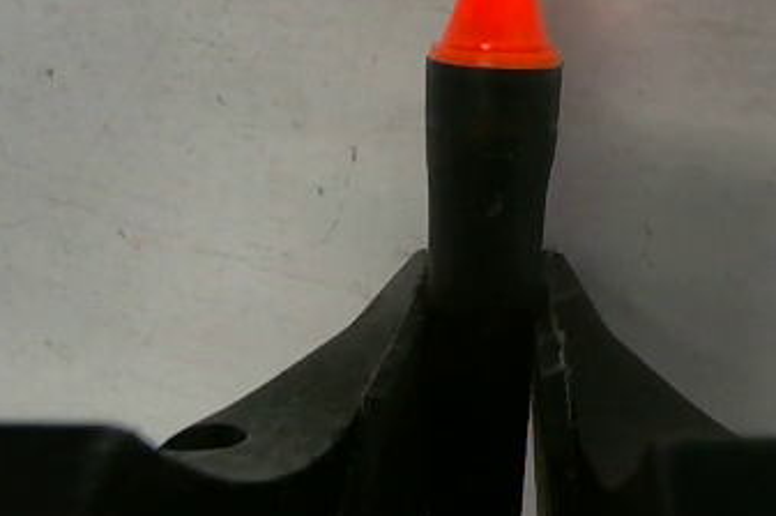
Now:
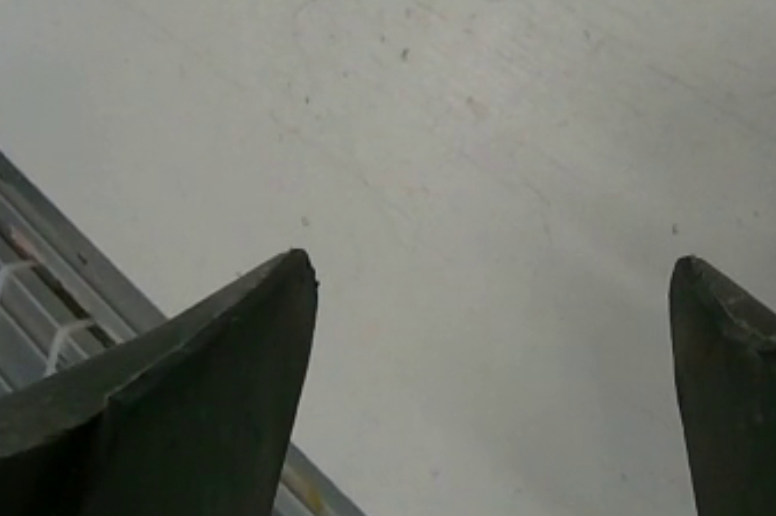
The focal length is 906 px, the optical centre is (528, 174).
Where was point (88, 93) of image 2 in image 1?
out of view
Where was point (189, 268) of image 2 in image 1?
out of view
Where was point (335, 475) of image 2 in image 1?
out of view
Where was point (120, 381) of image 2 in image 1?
on the gripper
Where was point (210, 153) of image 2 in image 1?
out of view
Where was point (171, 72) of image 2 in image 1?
out of view
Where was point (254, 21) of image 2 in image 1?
out of view
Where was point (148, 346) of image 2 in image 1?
on the gripper
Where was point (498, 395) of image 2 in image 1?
out of view
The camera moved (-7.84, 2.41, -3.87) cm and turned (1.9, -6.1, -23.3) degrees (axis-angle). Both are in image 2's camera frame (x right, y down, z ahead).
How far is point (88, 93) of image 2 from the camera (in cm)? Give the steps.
In image 1: out of view, so can't triangulate
Depth ≈ 34.6 cm
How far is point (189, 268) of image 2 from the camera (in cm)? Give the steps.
In image 1: out of view, so can't triangulate
Depth ≈ 32.1 cm
